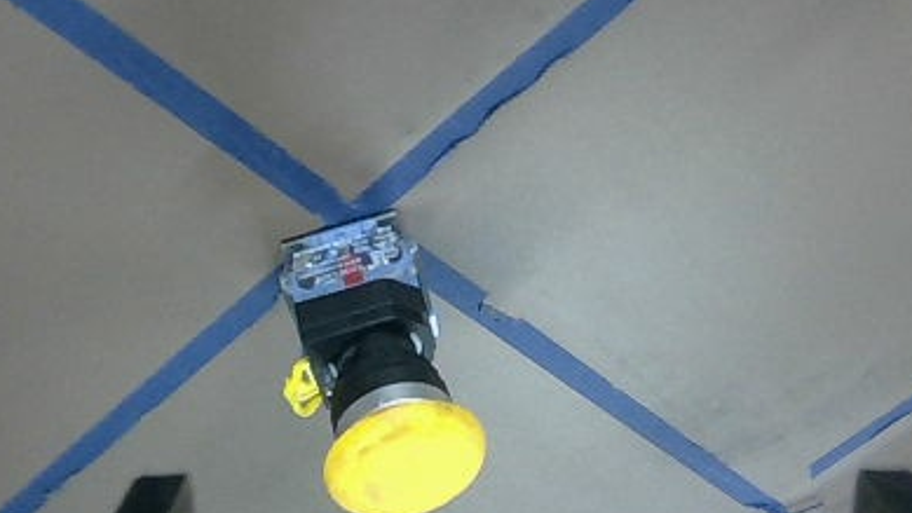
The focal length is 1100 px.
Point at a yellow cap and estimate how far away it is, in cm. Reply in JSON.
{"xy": [404, 460], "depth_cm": 23.4}
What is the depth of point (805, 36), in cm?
28.0
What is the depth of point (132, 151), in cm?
25.7
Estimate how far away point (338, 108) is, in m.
0.262
